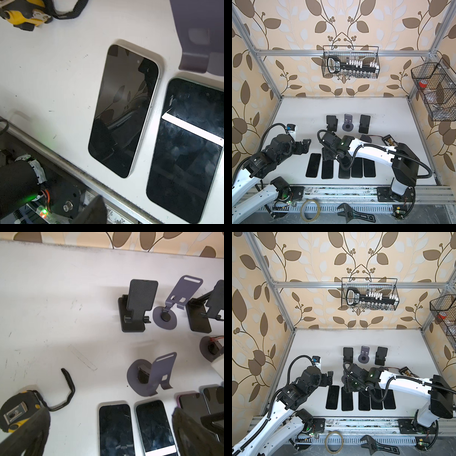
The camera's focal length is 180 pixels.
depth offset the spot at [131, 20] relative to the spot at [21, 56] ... -5.2 inches
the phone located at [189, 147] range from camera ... 7.2 inches
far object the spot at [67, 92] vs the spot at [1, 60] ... The spot at [1, 60]
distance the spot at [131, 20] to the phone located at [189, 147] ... 5.8 inches
